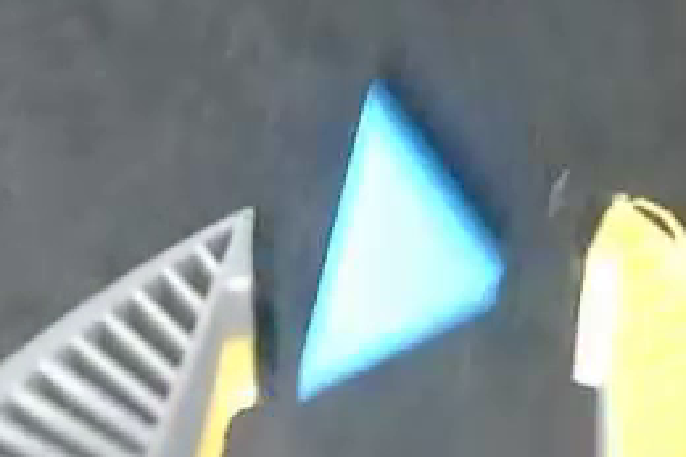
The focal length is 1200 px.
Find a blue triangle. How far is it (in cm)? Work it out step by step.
Position in the image: (415, 265)
Opposite edges: (330, 237), (496, 279)
Span in pixels = √((496 - 330)² + (279 - 237)²) = 171 px
Physical span ≈ 2.4 cm
Depth = focal length · physical span / span in pixels = 1200 · 2.4 / 171 = 16.8 cm
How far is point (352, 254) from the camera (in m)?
0.16
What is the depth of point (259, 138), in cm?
15.9
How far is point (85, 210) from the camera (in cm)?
16.3
